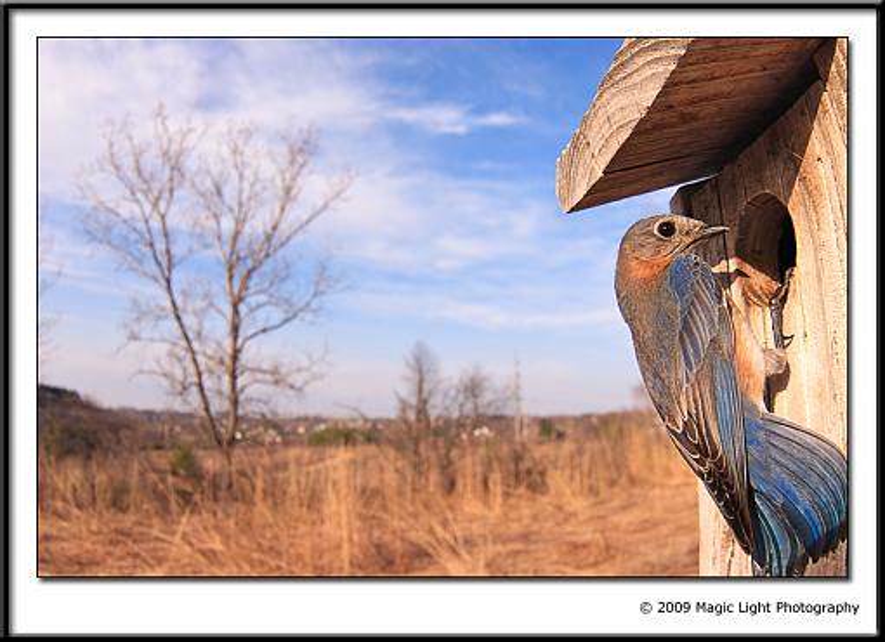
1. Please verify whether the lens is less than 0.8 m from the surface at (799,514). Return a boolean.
True
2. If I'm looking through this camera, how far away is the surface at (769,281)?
Depth: 0.585 m.
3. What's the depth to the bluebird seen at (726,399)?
Around 0.505 m.
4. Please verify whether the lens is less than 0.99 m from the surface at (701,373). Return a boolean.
True
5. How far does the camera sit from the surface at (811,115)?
The camera is 0.518 m from the surface at (811,115).
